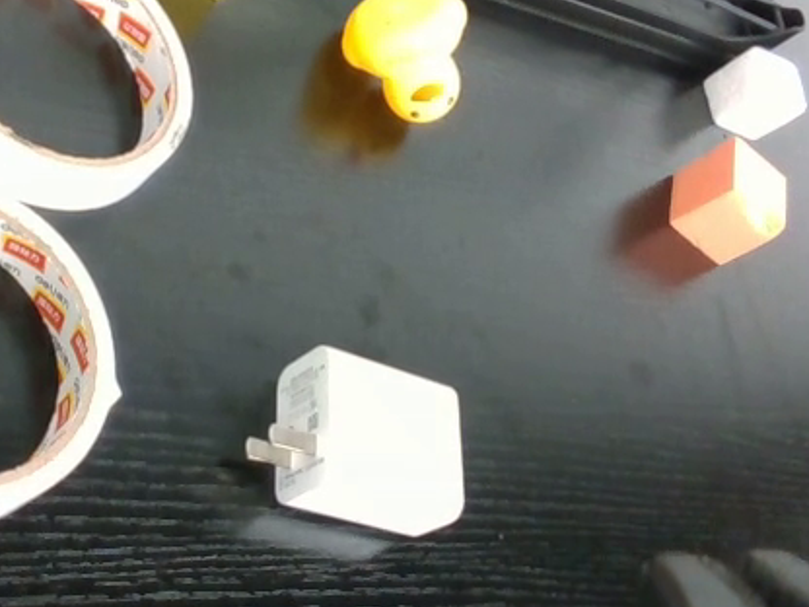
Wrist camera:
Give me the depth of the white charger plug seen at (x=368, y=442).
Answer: 35.3 cm
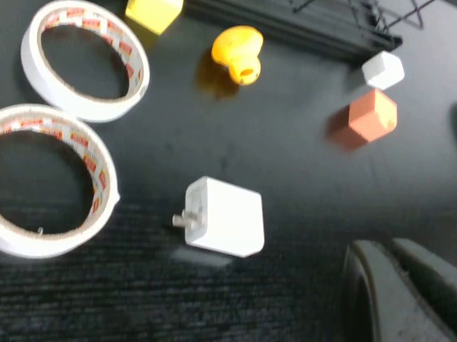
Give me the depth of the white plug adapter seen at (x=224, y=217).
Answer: 35.7 cm
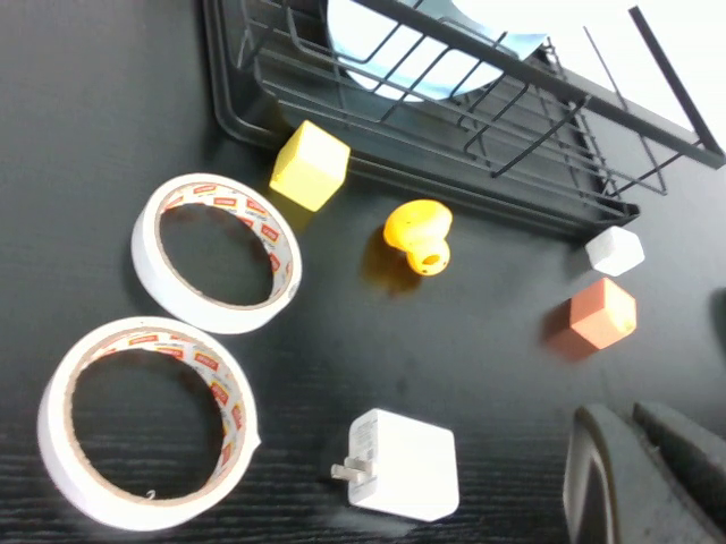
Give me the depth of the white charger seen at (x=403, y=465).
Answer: 36.2 cm
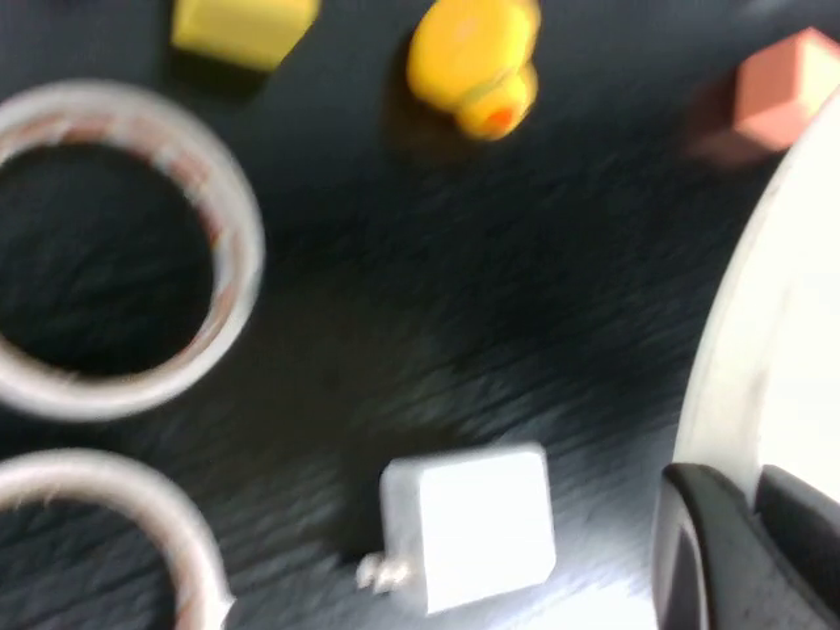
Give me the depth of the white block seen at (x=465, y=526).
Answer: 27.8 cm
